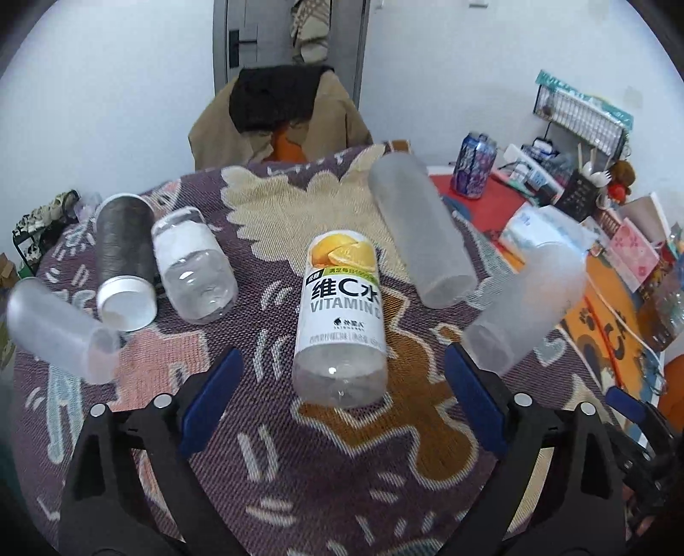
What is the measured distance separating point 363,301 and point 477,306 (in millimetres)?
154

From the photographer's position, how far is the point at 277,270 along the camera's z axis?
269 mm

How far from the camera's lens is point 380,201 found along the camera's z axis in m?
0.317

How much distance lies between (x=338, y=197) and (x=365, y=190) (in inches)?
1.71

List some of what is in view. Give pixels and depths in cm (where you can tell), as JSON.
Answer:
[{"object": "printed cup", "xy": [526, 304], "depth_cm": 18.5}, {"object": "clear bottle", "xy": [195, 274]}]

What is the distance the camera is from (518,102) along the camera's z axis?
0.604 metres

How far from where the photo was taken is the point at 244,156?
76.4 centimetres

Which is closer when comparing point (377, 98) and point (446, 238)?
point (446, 238)

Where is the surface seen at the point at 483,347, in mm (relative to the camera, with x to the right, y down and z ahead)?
(119, 61, 192)

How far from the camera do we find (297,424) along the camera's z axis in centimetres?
16.8

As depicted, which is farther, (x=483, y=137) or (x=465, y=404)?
(x=483, y=137)

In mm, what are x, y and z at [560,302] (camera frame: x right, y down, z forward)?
(210, 27, 187)

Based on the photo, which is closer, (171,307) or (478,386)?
(478,386)

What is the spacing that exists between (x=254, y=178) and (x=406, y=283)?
25.7 centimetres

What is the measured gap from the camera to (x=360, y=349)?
15.3 centimetres

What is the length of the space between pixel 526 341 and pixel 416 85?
1.292 meters

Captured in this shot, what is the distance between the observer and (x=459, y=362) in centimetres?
9.9

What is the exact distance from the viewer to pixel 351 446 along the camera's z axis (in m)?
0.160
